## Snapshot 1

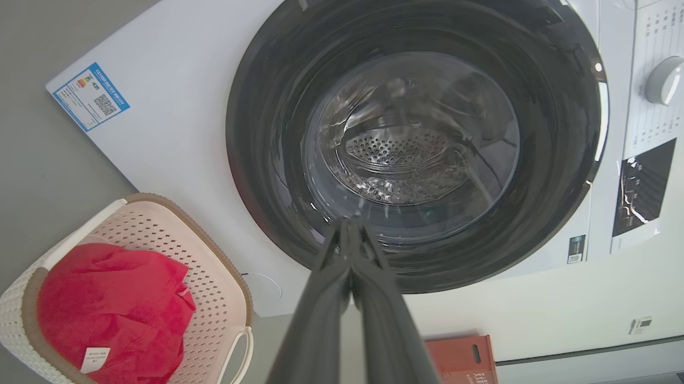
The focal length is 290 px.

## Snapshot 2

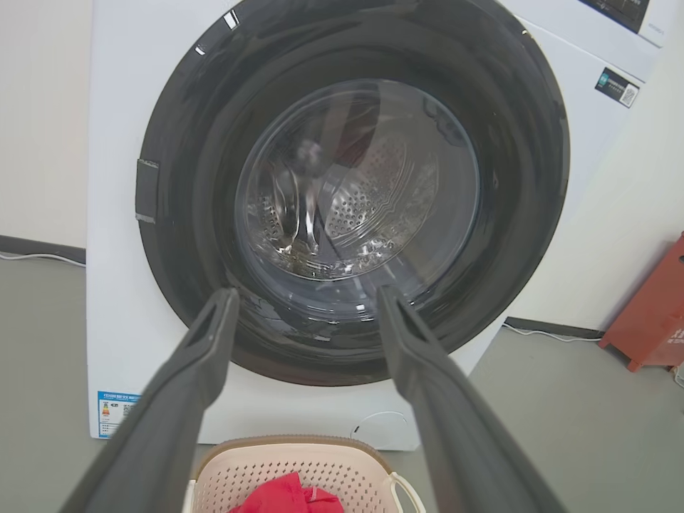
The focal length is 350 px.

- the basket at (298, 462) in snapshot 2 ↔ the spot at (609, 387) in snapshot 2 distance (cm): 96.4
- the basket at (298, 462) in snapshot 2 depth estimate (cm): 48.3
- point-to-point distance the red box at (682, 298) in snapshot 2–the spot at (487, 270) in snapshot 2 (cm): 100.7
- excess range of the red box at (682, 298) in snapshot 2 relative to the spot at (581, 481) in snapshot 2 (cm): 36.0
